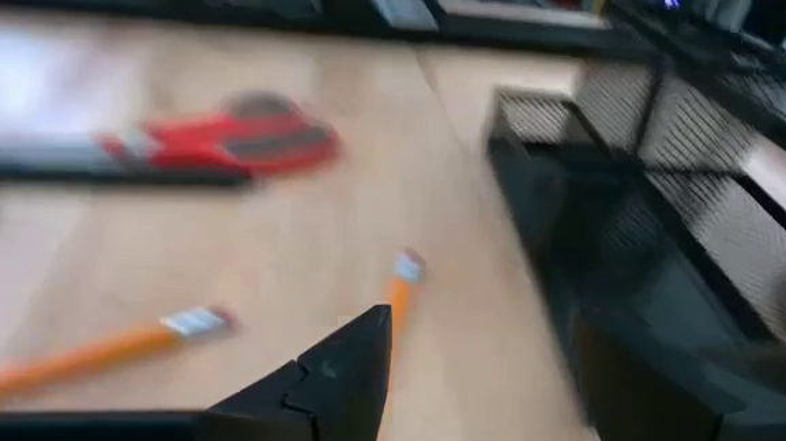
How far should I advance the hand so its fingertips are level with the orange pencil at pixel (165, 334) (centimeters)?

4.2cm.

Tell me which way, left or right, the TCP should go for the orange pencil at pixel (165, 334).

Left, as far as I can tell.

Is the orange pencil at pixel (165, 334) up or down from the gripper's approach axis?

It's down.

